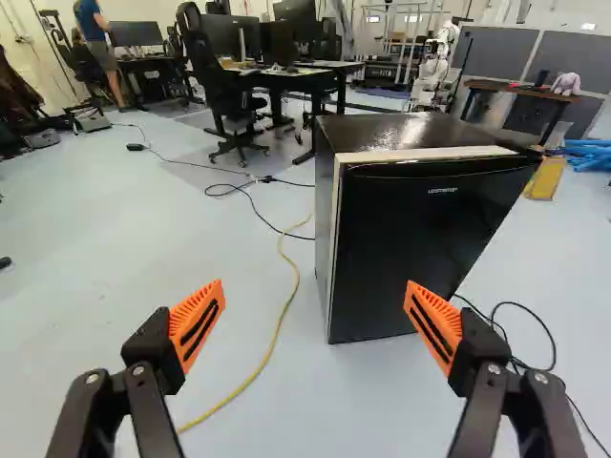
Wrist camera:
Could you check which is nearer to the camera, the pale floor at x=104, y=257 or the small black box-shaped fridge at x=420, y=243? small black box-shaped fridge
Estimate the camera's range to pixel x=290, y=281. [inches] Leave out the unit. 48.6
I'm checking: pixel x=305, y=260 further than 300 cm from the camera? no
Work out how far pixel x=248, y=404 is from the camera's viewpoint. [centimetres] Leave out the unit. 81.9
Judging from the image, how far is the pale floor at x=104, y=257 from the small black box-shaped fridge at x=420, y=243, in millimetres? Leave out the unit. 1755
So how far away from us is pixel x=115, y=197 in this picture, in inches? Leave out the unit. 74.5
